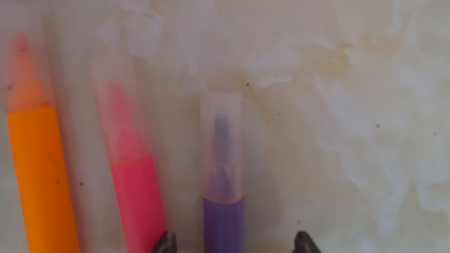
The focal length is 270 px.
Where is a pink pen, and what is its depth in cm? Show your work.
Location: (122, 119)
Opposite edges: (110, 165), (152, 156)
Span in the image = √((152 − 110)² + (165 − 156)²) = 43 px
True span ≈ 1.5 cm
Distance = focal length × true span ÷ span in the image = 270 × 1.5 ÷ 43 = 9.4 cm
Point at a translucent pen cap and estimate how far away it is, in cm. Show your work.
Location: (220, 106)
Opposite edges: (202, 148), (241, 147)
Span in the image = √((241 − 202)² + (148 − 147)²) = 39 px
True span ≈ 1.5 cm
Distance = focal length × true span ÷ span in the image = 270 × 1.5 ÷ 39 = 10.4 cm
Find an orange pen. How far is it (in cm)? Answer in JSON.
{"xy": [22, 53], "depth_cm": 10.0}
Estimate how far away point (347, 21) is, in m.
0.10
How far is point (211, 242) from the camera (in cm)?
10.1
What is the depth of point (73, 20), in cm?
10.7
